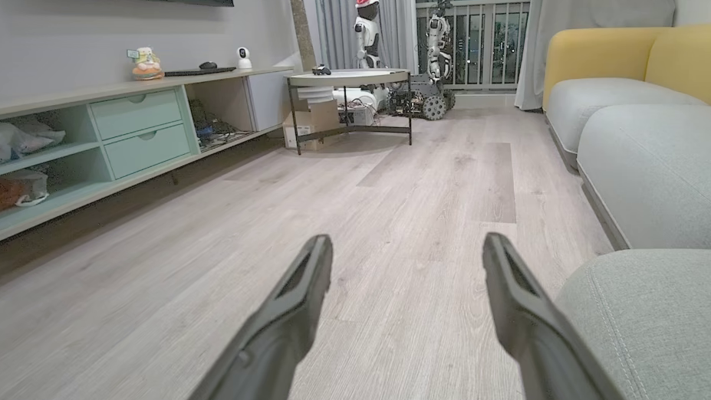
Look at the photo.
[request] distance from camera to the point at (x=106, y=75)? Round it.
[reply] 1.84 meters
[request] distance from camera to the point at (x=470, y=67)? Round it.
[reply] 3.70 meters
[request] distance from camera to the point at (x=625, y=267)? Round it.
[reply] 0.44 meters
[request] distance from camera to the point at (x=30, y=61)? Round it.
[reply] 1.56 meters
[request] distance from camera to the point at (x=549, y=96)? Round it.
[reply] 2.47 meters
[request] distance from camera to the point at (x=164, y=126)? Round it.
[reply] 1.76 meters
